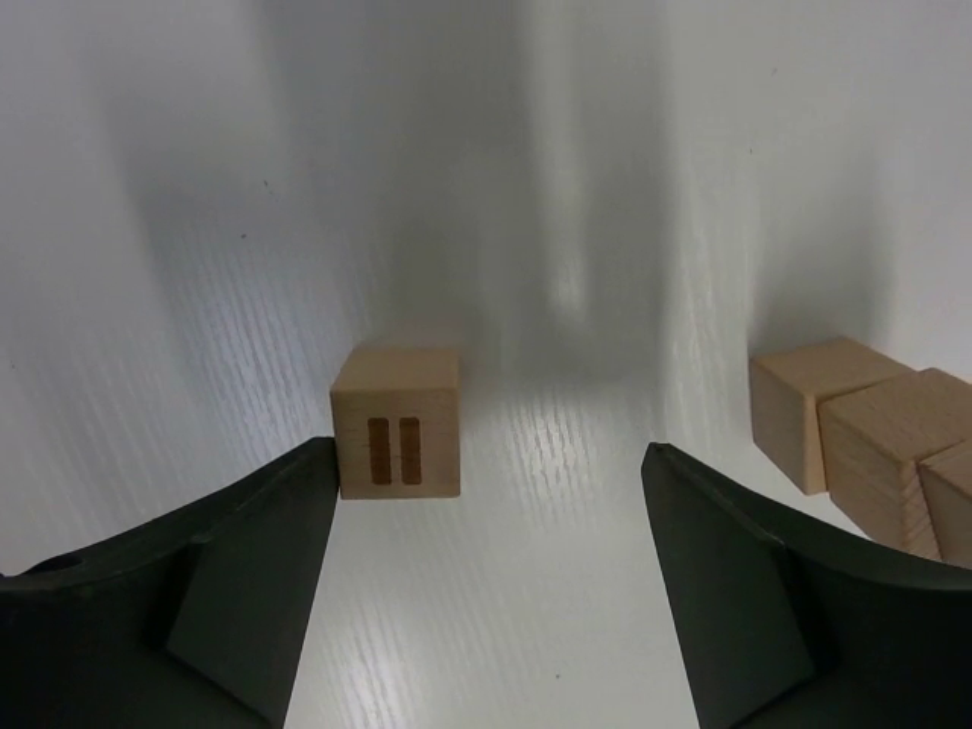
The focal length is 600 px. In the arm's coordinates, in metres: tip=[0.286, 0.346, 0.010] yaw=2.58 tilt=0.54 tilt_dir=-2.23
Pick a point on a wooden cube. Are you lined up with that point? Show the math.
Wooden cube: at (392, 395)
Where the gripper would land: (481, 418)
Gap right in the image: about -0.022 m
Gap up in the image: about 0.018 m
Image right, in the arm's axes = (cos(yaw), sin(yaw)) = (cos(2.58), sin(2.58)) = (-0.846, 0.533)
Image up, in the arm's axes = (-sin(yaw), cos(yaw)) = (-0.533, -0.846)
Move = gap right * image right + gap up * image up = -0.022 * (-0.846, 0.533) + 0.018 * (-0.533, -0.846) = (0.009, -0.027) m
New position = tip + move = (0.286, 0.346) + (0.009, -0.027) = (0.295, 0.319) m
Distance to move = sqrt(0.009^2 + (-0.027)^2) = 0.028 m
Lined up (within 0.02 m)? 0.028 >= 0.02, so no
